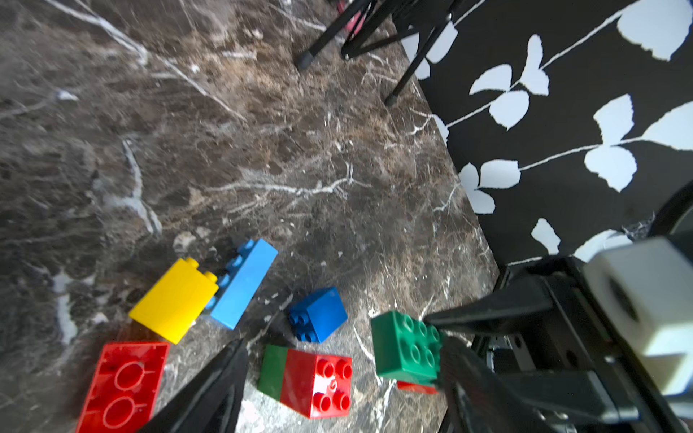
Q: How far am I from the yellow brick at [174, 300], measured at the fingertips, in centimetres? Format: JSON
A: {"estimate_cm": 12.1}
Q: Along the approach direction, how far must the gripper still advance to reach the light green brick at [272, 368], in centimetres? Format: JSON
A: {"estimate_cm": 5.6}
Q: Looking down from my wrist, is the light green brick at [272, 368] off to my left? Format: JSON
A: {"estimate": true}
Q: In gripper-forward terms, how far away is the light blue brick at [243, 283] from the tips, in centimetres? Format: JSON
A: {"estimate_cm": 7.9}
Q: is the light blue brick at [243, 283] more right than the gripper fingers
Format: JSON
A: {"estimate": false}
